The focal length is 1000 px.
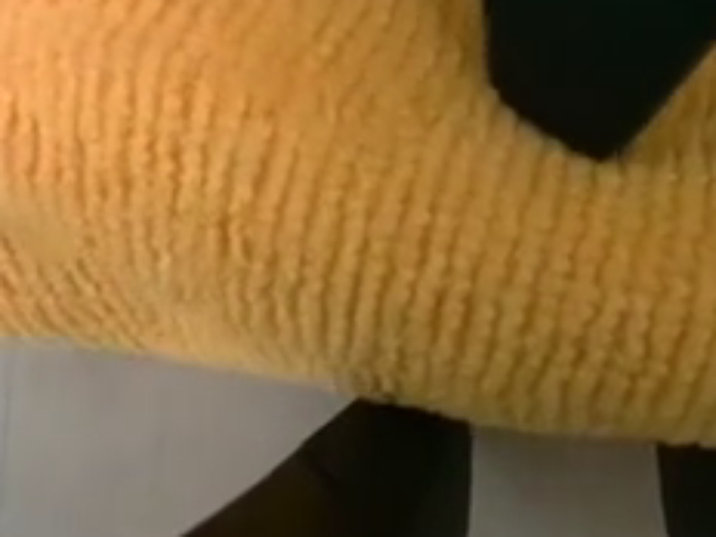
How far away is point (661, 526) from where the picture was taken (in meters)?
0.094

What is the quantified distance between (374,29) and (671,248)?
0.090ft

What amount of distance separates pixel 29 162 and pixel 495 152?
0.125 ft

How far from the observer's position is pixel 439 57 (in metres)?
0.075

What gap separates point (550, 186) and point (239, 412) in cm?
4.3

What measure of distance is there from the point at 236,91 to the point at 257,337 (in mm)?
19

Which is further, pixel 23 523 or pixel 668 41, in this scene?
pixel 23 523

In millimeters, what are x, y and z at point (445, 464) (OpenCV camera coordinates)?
(7, 15, 80)

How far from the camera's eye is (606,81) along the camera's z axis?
6.6 centimetres

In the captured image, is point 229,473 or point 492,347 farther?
point 229,473

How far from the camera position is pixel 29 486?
102 millimetres

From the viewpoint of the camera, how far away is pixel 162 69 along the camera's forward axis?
0.267ft

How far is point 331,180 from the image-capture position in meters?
0.073

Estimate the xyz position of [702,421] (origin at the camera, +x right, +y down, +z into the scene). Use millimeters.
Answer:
(26, 11, 72)

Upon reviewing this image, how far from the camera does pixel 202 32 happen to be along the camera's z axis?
76 mm

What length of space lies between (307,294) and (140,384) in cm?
3.2

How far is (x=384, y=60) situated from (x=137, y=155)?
0.85 inches

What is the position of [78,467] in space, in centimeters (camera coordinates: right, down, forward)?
(-2.7, 1.9, 10.2)

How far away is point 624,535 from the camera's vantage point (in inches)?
3.71

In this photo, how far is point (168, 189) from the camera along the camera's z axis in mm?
79

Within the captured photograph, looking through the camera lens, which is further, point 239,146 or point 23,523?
point 23,523
